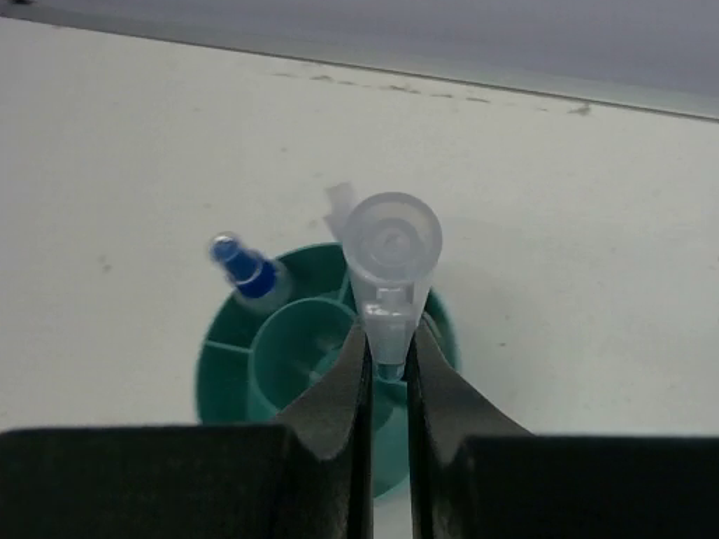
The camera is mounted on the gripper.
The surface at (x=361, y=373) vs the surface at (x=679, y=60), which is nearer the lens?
The surface at (x=361, y=373)
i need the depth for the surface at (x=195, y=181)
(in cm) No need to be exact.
49 cm
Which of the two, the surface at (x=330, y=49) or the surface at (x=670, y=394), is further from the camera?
The surface at (x=330, y=49)
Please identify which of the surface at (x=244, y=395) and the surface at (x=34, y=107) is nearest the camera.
The surface at (x=244, y=395)
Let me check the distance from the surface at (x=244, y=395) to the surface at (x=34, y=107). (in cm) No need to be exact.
43 cm
